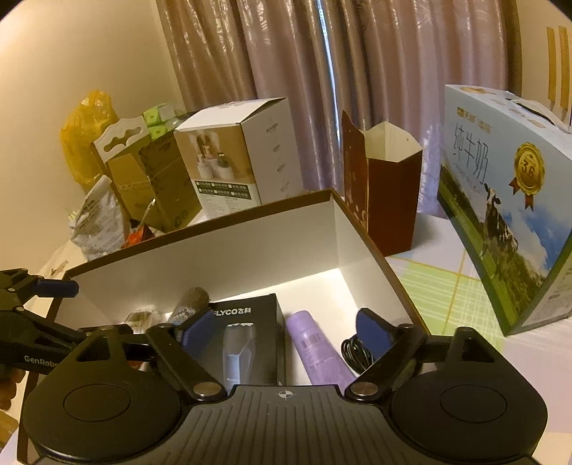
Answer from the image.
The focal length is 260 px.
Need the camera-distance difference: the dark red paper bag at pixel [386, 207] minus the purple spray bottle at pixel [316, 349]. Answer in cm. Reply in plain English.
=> Roughly 4.3 cm.
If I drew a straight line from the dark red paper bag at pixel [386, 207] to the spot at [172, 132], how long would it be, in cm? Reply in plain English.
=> approx 98.9 cm
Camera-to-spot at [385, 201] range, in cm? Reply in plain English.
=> It's 27.8 cm away.
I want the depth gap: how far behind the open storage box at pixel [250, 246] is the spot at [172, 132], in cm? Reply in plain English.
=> 67.2 cm behind.
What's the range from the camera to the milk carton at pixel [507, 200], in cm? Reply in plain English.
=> 20.1 cm or so.
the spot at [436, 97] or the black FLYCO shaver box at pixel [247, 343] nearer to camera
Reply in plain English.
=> The black FLYCO shaver box at pixel [247, 343], it seems.
